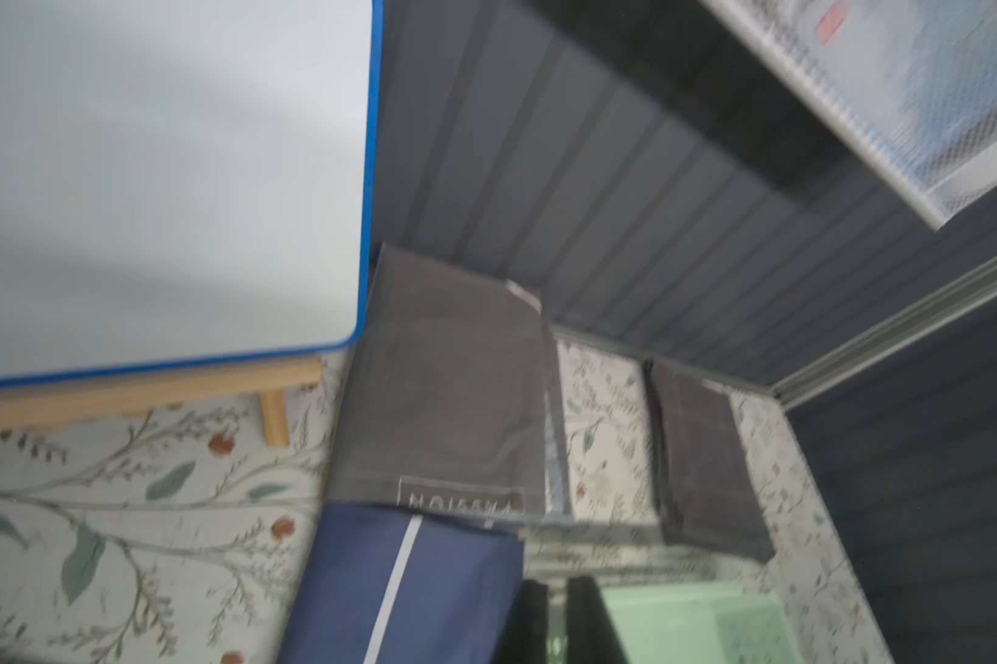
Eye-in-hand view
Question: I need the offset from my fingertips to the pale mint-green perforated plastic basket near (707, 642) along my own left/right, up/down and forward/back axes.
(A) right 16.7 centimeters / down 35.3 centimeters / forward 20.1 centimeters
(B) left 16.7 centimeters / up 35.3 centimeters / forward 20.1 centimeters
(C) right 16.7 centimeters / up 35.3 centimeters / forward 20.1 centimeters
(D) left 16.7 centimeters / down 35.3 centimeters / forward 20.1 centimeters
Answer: (A)

